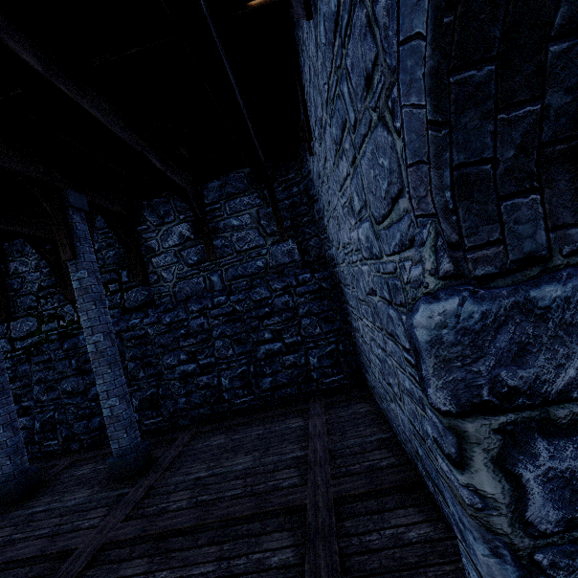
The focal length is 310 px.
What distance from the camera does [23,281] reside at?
8531mm

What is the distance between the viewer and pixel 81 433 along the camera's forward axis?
7689mm

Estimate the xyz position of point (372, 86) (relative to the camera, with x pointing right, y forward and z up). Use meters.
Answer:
(0.51, 1.91, 1.25)

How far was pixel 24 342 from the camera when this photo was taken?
8515mm

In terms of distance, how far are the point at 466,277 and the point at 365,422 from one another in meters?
4.71

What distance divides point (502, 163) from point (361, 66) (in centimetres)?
128

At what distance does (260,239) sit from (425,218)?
666 centimetres

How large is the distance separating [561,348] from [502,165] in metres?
0.79

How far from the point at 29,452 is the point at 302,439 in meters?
7.94

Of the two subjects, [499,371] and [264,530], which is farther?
[264,530]

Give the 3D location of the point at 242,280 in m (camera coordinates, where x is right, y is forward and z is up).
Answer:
(-1.21, 7.93, 0.21)

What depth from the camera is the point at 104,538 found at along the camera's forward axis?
3.89m

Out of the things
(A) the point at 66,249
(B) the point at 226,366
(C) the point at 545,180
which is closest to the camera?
(C) the point at 545,180

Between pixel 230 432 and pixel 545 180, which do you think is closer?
pixel 545 180

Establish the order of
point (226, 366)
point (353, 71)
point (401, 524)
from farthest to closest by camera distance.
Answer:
point (226, 366), point (401, 524), point (353, 71)

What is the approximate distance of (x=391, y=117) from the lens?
5.70ft

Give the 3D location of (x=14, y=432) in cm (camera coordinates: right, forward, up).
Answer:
(-546, 598, -285)

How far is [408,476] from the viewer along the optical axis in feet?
11.9

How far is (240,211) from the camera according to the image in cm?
795

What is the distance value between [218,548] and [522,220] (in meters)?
4.07

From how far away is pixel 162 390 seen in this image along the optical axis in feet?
24.8

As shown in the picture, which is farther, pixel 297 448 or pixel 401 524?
pixel 297 448

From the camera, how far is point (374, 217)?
2663 mm
